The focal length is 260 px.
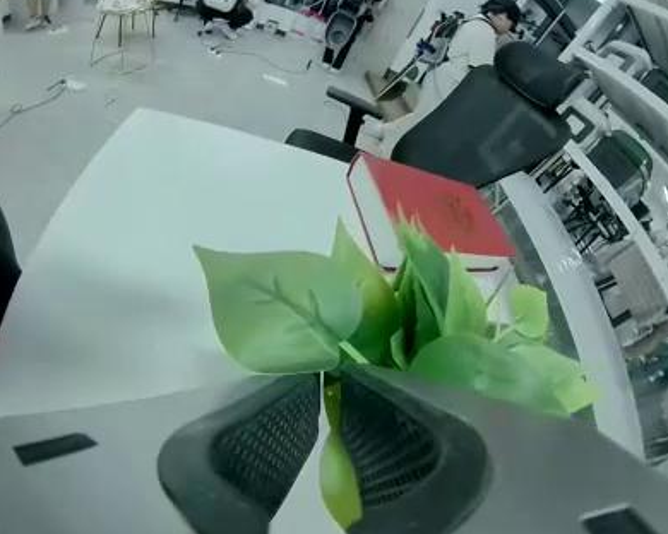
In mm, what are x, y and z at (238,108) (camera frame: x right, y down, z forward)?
(-752, -1238, 1738)

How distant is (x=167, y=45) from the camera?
179.2cm

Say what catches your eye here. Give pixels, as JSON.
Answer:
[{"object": "potted plant", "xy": [410, 312]}]

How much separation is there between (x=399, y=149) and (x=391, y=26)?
3.436m

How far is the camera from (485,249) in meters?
0.361

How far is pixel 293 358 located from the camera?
0.102 meters

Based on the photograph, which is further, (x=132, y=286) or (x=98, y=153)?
(x=98, y=153)

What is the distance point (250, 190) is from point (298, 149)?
127mm

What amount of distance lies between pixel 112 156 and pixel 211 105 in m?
1.901

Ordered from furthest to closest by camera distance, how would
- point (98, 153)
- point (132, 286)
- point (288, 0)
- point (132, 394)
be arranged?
point (288, 0)
point (98, 153)
point (132, 286)
point (132, 394)

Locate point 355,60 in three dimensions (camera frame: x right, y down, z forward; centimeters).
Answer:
(35.0, -313.0, 322.7)

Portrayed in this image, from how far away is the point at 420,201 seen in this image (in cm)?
34.7

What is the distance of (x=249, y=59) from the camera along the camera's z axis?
223.3 cm

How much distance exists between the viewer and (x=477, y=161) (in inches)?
26.25

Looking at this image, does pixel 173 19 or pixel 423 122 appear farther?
pixel 173 19

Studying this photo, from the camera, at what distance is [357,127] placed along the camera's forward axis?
980 millimetres

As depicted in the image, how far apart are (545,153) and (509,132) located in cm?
13.8

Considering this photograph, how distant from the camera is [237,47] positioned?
7.487 feet
